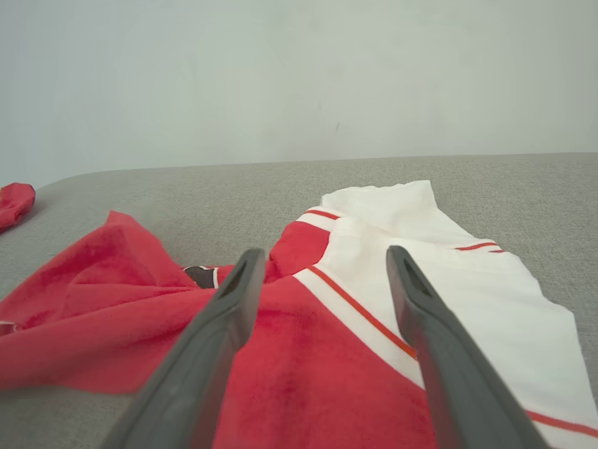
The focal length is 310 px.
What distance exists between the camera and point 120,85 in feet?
2.206

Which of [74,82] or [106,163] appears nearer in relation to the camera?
[74,82]

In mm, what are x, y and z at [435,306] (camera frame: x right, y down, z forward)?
(36, 22, 77)

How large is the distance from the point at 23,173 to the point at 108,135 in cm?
37.2

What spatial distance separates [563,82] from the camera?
0.437 metres

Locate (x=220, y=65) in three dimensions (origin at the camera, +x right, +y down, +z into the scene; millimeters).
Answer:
(-147, -298, 588)

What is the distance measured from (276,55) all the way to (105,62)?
1.215ft

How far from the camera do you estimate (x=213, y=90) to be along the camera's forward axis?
2.030 ft

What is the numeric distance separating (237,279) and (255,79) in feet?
1.871

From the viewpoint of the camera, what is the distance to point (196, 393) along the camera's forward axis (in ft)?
0.212

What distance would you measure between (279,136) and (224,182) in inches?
10.25

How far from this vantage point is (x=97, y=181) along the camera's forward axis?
517 mm

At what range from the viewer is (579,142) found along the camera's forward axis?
1.552 ft

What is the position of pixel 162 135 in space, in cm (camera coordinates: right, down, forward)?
(-30.3, -19.9, 71.4)

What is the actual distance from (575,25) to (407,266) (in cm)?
57.4

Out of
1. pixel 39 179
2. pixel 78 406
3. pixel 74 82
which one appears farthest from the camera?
pixel 39 179

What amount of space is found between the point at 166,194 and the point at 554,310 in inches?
16.15

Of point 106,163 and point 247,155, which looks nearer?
point 247,155

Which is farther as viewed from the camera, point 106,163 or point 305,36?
point 106,163

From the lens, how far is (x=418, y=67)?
1.609 feet

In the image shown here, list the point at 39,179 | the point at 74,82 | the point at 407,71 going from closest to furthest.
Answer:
the point at 407,71
the point at 74,82
the point at 39,179

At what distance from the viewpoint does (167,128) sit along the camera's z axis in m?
0.700

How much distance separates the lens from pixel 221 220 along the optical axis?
32.5cm
